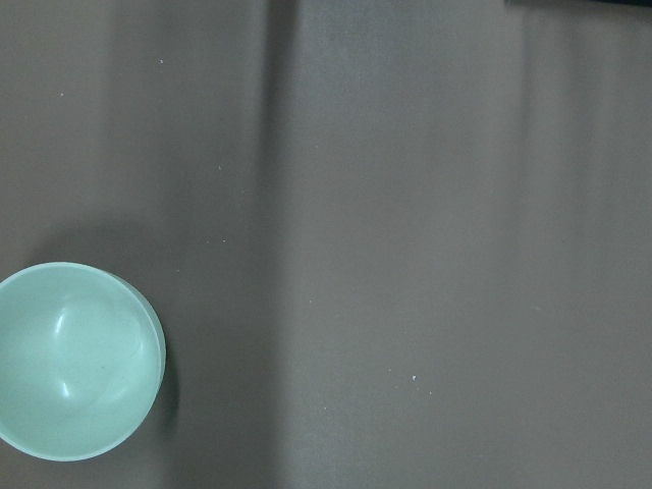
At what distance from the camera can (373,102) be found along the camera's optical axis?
370mm

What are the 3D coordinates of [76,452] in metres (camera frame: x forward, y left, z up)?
(0.324, 0.173, -0.145)

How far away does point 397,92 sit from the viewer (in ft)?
1.214

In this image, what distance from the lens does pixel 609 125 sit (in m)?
0.369

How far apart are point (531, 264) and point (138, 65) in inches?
13.67

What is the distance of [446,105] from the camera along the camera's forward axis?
37.0cm

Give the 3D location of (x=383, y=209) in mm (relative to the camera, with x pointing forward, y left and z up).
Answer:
(371, -44, 27)

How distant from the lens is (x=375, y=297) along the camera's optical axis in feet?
1.221

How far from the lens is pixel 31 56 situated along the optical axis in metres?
0.373

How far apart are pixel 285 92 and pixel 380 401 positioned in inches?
10.07

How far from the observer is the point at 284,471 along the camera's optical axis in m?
0.374

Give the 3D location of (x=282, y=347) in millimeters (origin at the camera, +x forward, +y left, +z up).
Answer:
(373, 35, -83)

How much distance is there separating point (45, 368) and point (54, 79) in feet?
0.742

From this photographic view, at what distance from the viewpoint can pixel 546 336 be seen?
14.60 inches

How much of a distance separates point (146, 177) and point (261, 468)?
248mm

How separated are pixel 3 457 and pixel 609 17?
1.957 feet

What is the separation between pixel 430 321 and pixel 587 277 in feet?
0.419

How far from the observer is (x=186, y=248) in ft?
1.225
